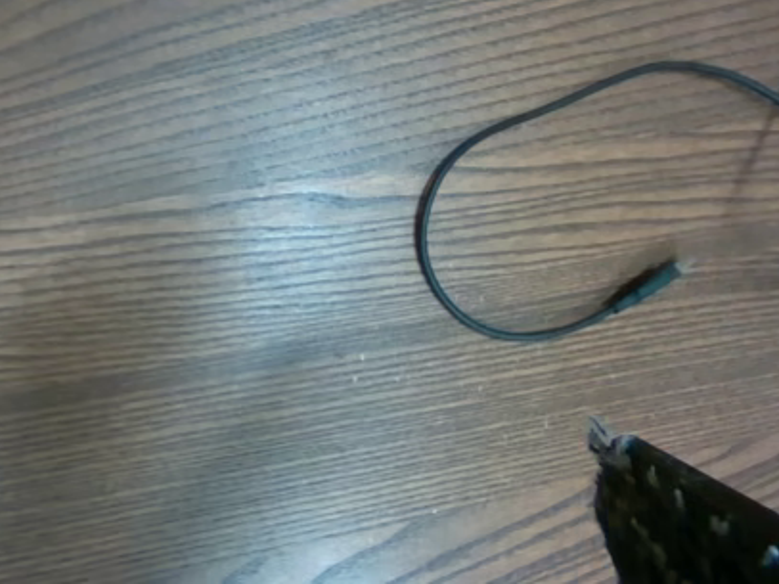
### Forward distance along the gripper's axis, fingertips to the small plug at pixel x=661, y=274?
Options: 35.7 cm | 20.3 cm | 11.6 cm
20.3 cm

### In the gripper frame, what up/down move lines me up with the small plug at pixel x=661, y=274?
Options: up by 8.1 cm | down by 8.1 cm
down by 8.1 cm

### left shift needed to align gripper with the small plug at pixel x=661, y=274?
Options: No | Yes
No

